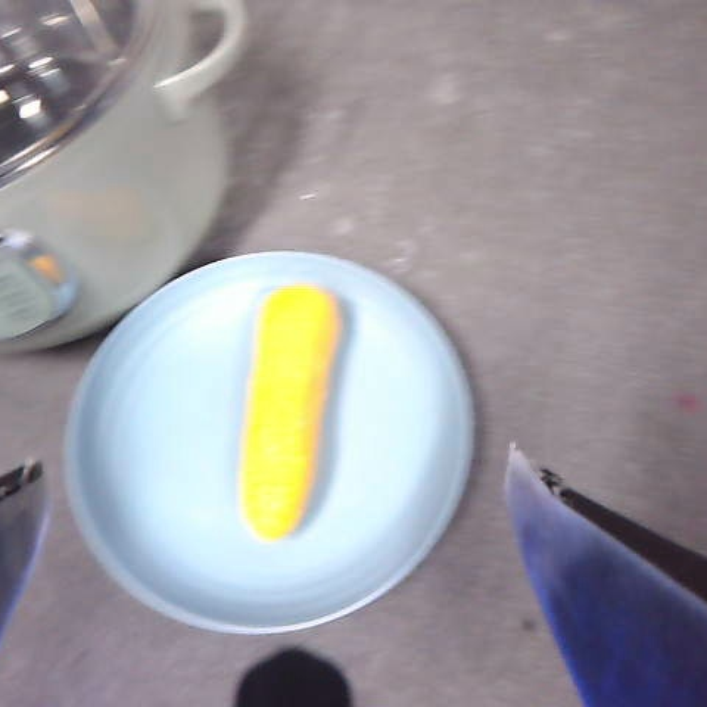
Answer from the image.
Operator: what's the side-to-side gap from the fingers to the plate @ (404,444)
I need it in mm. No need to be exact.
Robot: Right by 61 mm.
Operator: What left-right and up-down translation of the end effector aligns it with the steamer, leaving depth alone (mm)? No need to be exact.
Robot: Left by 111 mm and up by 39 mm.
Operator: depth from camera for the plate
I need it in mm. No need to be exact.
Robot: 330 mm.
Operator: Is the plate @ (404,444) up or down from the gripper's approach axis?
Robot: Down.
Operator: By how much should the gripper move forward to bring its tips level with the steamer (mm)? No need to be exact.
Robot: 179 mm.
